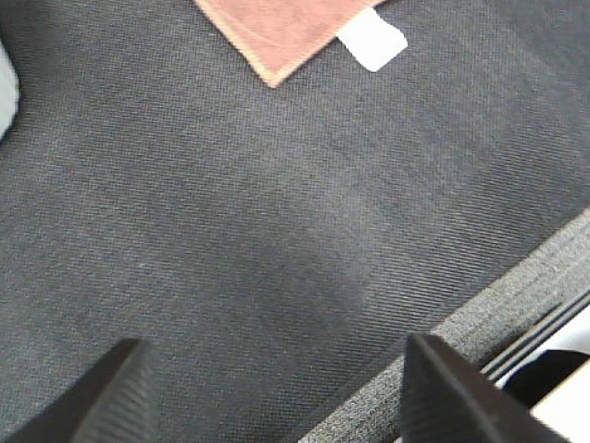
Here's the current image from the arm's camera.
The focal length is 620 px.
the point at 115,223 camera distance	32.8 centimetres.
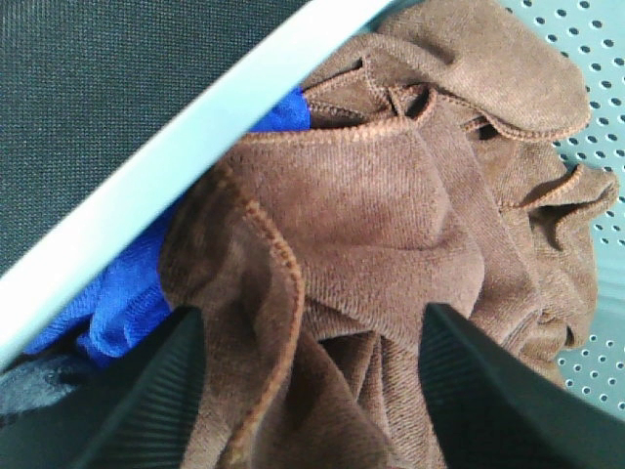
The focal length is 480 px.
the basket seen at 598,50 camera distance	20.7 centimetres.
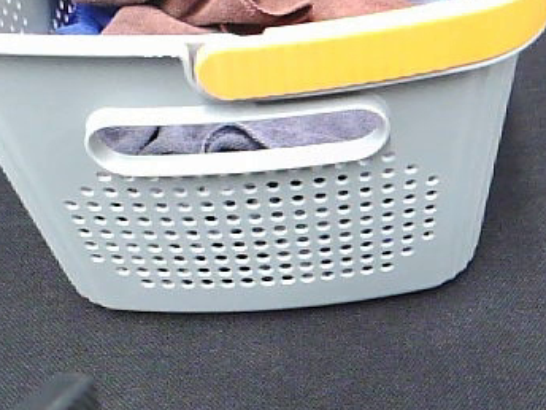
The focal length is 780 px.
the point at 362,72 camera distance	28.4 centimetres.
